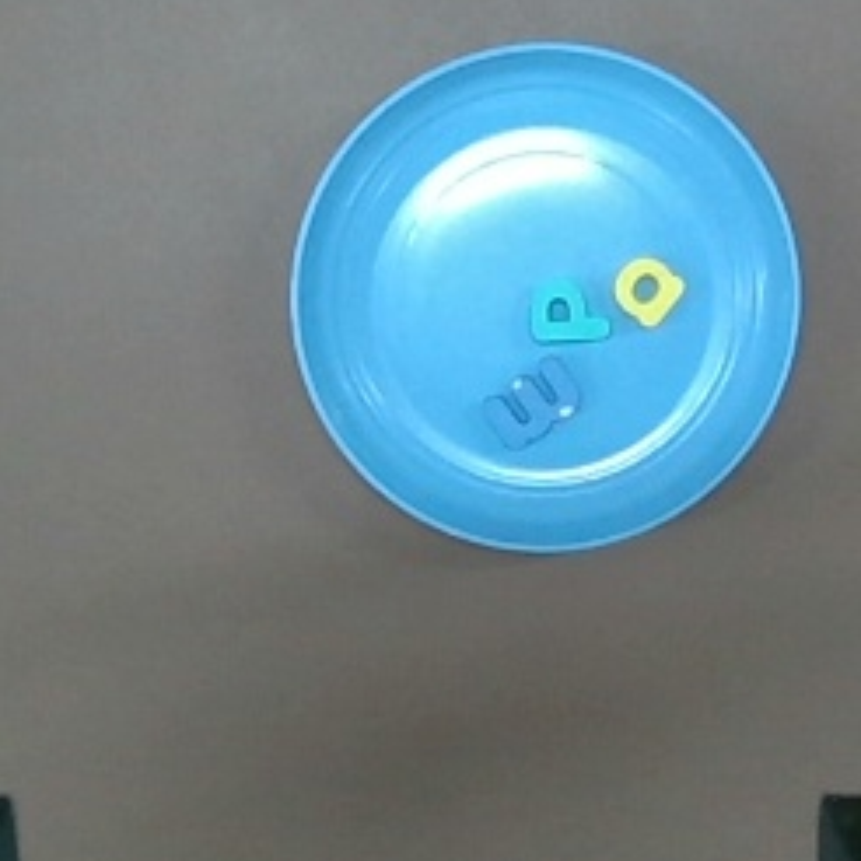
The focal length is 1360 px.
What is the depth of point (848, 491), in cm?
55.7
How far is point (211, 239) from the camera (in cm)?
54.4
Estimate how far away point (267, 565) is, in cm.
55.2
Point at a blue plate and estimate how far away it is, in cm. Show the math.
Location: (393, 369)
Opposite edges: (546, 43), (546, 551)
Apparent size = 551 - 43 = 508 px
True size ≈ 19.8 cm
Depth = focal length × true size / apparent size = 1360 × 19.8 / 508 = 53.0 cm
